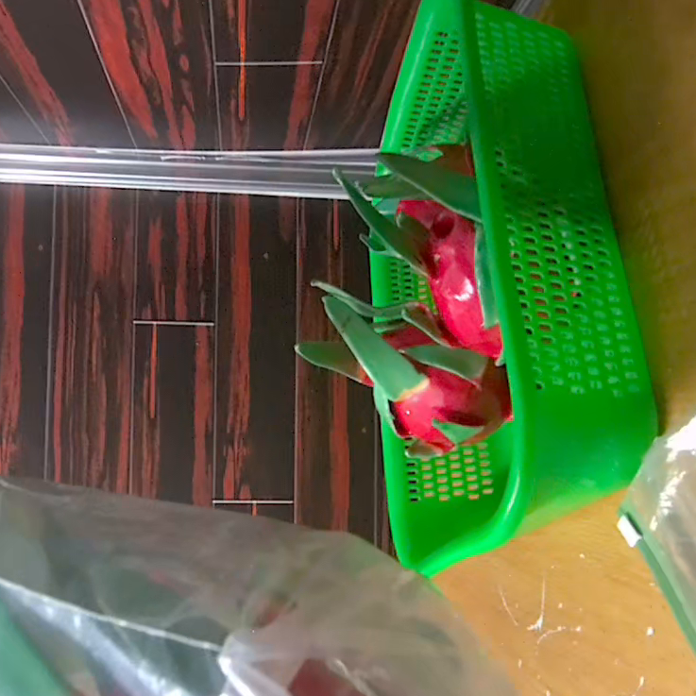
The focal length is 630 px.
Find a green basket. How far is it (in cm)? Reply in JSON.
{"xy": [488, 81], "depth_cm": 38.0}
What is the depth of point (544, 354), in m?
0.32
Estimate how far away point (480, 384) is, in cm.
45.2
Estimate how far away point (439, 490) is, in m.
0.53
